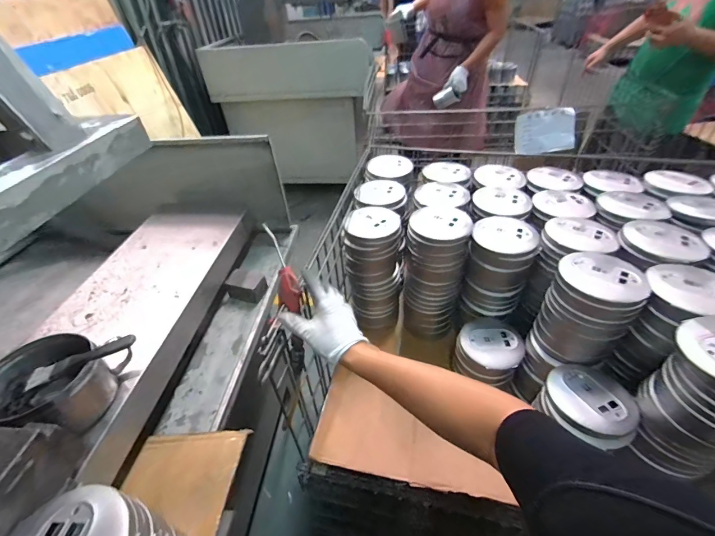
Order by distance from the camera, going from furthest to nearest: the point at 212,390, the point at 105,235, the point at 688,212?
1. the point at 105,235
2. the point at 688,212
3. the point at 212,390

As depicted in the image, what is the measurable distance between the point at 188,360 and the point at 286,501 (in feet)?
2.283

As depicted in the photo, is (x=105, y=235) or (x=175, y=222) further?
(x=105, y=235)

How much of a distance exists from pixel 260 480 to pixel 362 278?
2.432 feet

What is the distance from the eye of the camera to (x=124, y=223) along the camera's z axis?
100.3 centimetres

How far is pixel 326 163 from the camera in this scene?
2.323 m

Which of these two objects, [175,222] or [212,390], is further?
[175,222]

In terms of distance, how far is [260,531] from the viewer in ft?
3.317

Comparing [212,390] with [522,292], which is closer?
[212,390]

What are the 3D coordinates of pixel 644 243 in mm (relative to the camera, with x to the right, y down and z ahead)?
(543, -46, 644)

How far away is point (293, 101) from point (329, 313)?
76.64 inches

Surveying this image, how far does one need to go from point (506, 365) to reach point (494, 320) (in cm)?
11.1

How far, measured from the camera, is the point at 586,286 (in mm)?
571

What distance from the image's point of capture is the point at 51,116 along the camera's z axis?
1.113ft

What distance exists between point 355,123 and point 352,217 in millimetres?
1500

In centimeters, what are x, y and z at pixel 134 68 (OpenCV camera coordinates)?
(-103.6, -92.9, 158.2)

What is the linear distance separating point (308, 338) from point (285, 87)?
193.6 cm

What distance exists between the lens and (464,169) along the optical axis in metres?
0.947

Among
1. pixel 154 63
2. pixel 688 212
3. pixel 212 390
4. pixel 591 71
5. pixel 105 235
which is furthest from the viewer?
pixel 154 63

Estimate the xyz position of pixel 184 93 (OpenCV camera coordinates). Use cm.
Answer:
(-107.7, -108.8, 212.0)

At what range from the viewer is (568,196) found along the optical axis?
2.627ft

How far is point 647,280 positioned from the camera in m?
0.567

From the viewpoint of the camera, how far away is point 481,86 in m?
1.781
